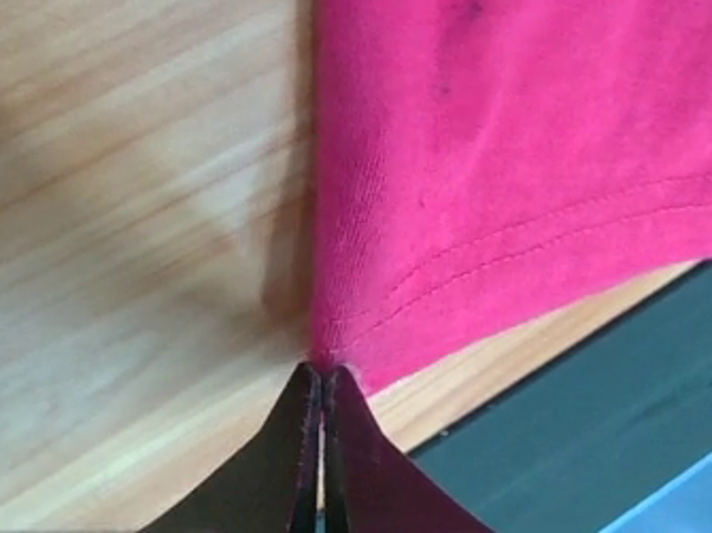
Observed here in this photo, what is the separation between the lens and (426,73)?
122mm

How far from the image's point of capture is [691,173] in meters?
0.173

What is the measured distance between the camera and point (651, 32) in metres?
0.145

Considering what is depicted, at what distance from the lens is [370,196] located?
13.0cm

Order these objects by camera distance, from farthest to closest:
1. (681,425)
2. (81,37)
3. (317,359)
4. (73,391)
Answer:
(681,425), (317,359), (73,391), (81,37)

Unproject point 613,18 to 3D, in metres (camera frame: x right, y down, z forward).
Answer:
(0.042, -0.041, 0.138)

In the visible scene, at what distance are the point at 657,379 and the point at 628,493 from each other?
6.6 centimetres

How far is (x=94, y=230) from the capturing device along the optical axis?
0.113 m

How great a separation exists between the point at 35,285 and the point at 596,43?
3.81 inches

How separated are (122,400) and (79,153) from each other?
49mm

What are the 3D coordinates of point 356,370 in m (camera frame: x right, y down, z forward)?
(0.000, 0.020, 0.157)

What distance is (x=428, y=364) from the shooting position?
170mm

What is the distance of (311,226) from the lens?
0.135 m

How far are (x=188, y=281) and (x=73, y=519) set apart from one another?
0.055 m

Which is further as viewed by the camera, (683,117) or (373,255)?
(683,117)

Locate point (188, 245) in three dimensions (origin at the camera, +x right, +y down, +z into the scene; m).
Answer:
(-0.025, -0.003, 0.124)

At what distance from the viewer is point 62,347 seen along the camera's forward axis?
123mm

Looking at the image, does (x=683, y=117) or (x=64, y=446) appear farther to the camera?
(x=683, y=117)

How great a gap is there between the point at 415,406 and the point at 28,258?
10.3 cm

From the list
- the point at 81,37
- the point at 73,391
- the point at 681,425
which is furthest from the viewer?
the point at 681,425

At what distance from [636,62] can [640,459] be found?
0.168 m

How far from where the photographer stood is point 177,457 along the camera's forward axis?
154mm

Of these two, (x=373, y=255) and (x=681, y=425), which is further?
(x=681, y=425)
